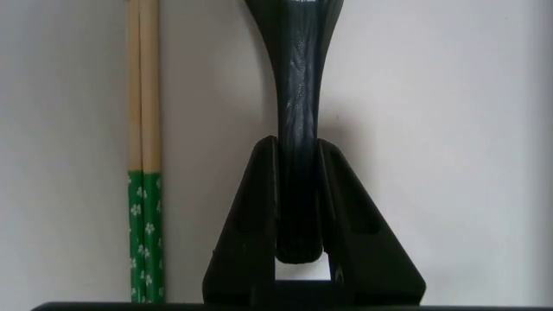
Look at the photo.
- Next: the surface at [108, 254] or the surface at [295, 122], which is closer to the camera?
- The surface at [295, 122], it seems.
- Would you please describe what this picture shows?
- A black gripper is closed around the handle of a glossy black utensil above a pale surface, with a pair of wooden chopsticks with green floral ends lying to the left.
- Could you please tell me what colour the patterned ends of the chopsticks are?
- The patterned ends are green with small white flowers.
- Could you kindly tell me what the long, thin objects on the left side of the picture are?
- A pair of chopsticks
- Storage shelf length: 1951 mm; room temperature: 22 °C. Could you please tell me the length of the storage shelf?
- The storage shelf is 1951 mm long.
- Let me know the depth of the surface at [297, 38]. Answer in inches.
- Around 4.3 inches.
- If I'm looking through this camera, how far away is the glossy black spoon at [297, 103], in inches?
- 4.6 inches.
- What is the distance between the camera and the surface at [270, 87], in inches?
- 5.4 inches.
